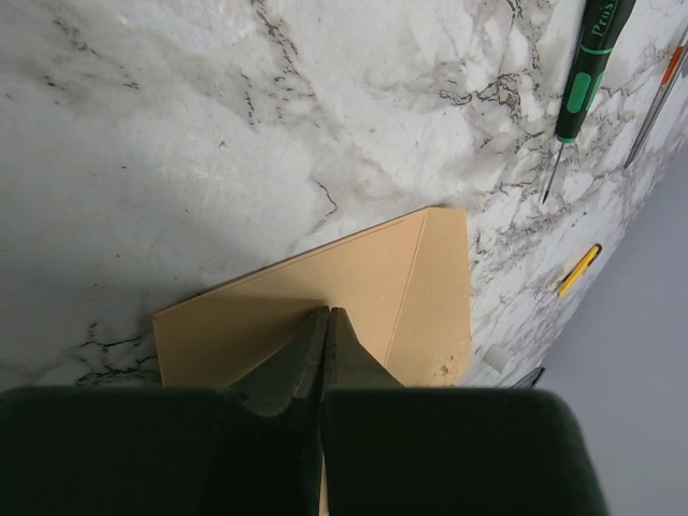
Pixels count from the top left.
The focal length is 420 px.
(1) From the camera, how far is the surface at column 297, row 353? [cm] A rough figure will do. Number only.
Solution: 10
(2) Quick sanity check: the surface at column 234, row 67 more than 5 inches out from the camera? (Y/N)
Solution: N
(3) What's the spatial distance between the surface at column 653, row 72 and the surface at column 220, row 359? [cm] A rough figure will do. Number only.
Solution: 35
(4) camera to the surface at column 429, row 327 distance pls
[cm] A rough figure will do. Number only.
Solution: 21
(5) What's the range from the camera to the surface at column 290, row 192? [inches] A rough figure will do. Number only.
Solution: 4
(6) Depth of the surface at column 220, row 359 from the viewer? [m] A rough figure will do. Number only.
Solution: 0.12
